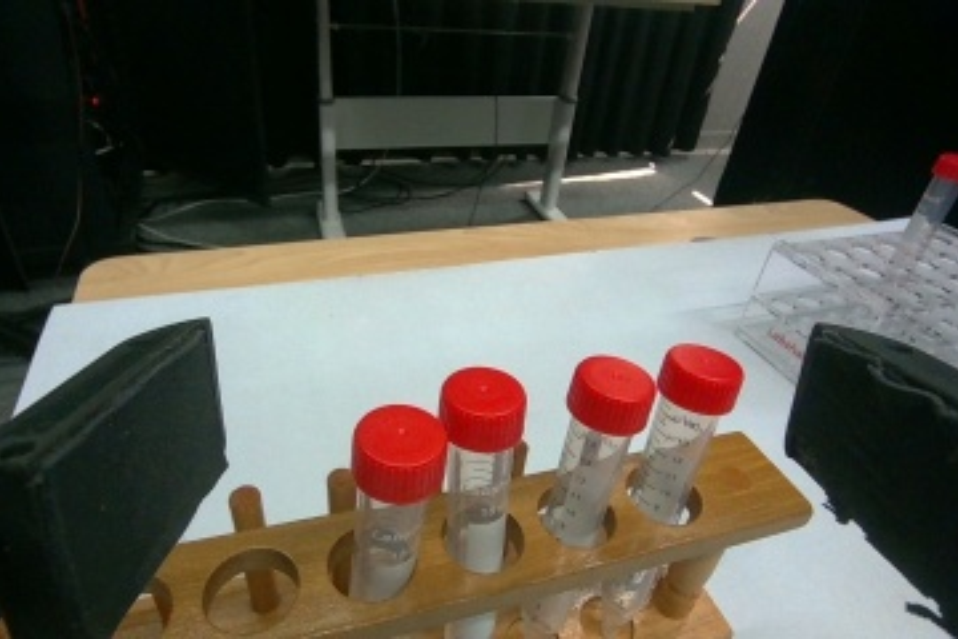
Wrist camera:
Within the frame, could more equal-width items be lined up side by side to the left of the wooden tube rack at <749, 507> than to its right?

yes

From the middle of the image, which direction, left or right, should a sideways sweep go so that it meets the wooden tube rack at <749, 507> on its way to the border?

right

